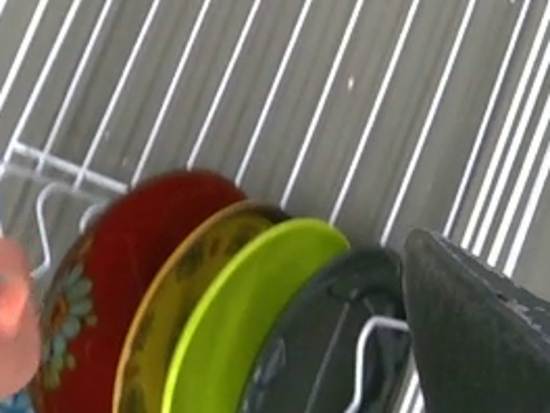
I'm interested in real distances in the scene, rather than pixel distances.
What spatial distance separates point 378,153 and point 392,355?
0.121 metres

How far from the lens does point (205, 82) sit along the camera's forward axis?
0.506 meters

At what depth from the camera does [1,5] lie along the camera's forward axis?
526mm

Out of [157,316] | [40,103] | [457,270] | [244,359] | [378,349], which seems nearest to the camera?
[457,270]

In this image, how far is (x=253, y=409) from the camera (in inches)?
13.92

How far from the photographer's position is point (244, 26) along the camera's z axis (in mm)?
505

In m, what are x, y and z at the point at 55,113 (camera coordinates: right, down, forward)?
(-0.142, -0.060, 0.515)

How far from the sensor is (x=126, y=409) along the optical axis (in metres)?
0.363

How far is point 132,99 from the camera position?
0.510 meters

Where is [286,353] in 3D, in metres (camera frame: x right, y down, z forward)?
(0.004, 0.063, 0.362)

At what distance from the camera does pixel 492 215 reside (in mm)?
476

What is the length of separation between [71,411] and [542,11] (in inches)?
13.64

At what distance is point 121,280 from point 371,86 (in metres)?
0.196

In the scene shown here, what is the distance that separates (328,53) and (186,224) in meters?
0.155

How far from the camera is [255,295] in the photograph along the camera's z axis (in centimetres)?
38.5

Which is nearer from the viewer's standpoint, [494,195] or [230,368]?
[230,368]

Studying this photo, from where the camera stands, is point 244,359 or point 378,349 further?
point 378,349

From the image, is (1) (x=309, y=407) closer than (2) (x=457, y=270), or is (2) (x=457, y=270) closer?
(2) (x=457, y=270)

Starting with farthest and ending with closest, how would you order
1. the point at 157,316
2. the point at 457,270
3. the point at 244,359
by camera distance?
the point at 244,359 → the point at 157,316 → the point at 457,270

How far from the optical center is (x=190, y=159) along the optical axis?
498 millimetres

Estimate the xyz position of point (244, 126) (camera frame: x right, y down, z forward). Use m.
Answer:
(-0.019, -0.050, 0.500)

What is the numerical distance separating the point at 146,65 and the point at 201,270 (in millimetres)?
183

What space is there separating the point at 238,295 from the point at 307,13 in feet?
0.680
